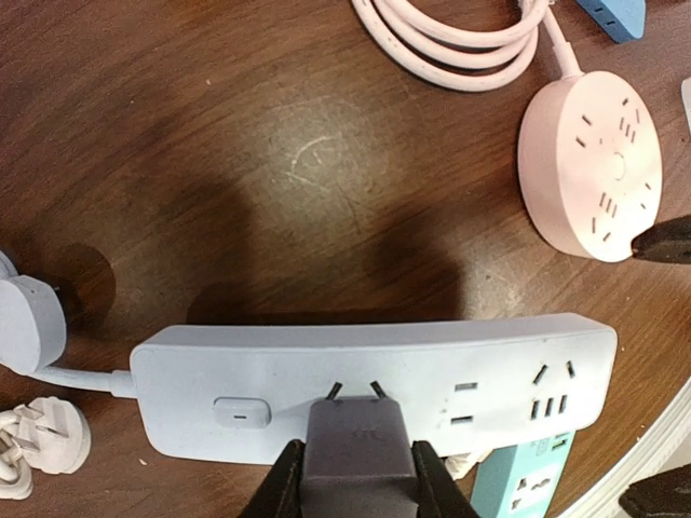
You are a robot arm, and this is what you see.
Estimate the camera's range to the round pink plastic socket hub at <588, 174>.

About 14.2 centimetres from the camera.

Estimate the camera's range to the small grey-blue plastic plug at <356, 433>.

About 8.8 centimetres from the camera.

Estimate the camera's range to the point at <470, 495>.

About 20.8 centimetres from the camera.

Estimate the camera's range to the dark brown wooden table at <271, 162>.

About 13.6 centimetres from the camera.

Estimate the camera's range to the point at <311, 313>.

About 15.3 centimetres from the camera.

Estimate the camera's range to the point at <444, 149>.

About 15.3 centimetres from the camera.

